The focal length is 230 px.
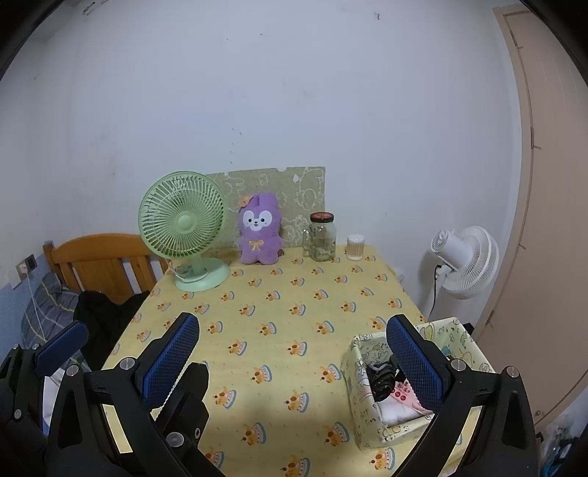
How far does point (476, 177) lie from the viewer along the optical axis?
0.706m

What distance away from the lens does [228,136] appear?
0.634m

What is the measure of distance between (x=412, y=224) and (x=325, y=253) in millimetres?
394

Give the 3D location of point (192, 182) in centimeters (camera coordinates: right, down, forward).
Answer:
(-22.1, -15.4, 45.1)

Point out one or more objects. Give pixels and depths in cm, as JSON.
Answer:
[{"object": "fabric storage box", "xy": [362, 394], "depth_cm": 22.4}, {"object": "white floor fan", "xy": [465, 261], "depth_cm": 64.2}]

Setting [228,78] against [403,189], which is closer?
[228,78]

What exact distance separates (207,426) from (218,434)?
24mm

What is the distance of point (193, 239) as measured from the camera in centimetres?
49.7

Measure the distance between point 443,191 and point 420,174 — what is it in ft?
0.464

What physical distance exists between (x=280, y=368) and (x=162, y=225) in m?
0.386

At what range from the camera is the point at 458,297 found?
66.6 cm

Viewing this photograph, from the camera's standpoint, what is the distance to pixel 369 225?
79.1 centimetres

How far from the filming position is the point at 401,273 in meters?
0.888

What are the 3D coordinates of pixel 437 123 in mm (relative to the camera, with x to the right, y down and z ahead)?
(546, -481, 620)

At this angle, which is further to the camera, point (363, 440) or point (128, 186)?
point (128, 186)

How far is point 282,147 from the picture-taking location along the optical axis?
2.176 ft

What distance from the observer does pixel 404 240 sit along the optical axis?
32.37 inches

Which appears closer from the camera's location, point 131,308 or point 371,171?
point 371,171
